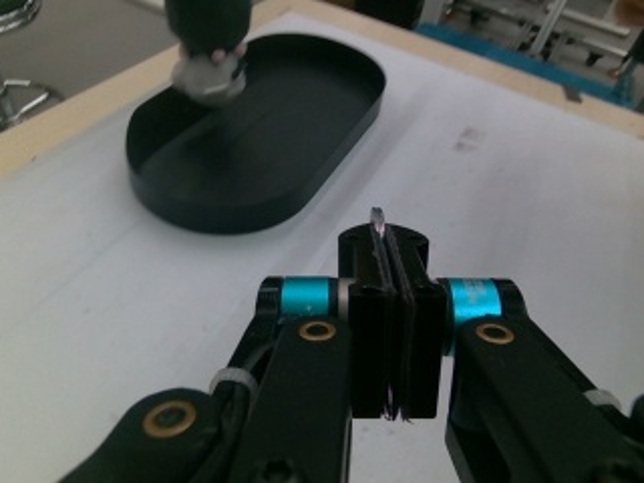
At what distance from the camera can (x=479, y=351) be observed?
6.7 cm

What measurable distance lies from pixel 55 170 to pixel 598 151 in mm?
519

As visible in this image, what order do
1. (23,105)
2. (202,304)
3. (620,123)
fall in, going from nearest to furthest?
(202,304) < (620,123) < (23,105)

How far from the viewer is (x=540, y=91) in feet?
1.83

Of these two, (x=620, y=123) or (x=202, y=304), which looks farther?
(x=620, y=123)

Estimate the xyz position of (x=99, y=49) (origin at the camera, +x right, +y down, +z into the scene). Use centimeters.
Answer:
(-85.0, -73.6, 168.9)

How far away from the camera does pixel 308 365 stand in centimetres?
6.4

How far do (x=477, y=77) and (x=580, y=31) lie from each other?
221.3 centimetres

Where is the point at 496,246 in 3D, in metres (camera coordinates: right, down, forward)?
(0.139, 0.004, 0.344)

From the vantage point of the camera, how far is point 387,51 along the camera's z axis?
54.5 centimetres

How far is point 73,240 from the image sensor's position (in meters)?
0.30

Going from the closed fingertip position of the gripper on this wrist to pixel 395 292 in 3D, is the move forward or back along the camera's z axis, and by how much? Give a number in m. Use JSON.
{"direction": "back", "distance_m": 0.031}

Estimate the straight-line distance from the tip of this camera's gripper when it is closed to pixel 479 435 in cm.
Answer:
5.0

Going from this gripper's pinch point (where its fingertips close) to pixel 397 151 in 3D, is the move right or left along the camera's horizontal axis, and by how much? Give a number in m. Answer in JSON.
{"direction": "right", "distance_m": 0.058}

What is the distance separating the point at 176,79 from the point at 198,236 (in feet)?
0.43

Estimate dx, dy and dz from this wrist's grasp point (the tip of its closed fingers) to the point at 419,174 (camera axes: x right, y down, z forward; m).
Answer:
(0.075, -0.068, 0.280)

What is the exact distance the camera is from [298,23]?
579 mm

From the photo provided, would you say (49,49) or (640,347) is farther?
(49,49)

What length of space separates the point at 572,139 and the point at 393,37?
0.908 ft

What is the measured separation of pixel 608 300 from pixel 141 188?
352 mm

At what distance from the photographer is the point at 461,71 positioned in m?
0.54

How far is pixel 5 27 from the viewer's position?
2.916 ft

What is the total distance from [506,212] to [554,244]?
47 millimetres

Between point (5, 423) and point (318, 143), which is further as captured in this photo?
point (318, 143)

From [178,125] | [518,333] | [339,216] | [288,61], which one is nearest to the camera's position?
[518,333]

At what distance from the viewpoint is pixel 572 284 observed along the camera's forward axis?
1.075 ft

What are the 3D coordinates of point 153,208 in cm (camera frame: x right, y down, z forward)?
(-11.9, -2.4, 31.4)
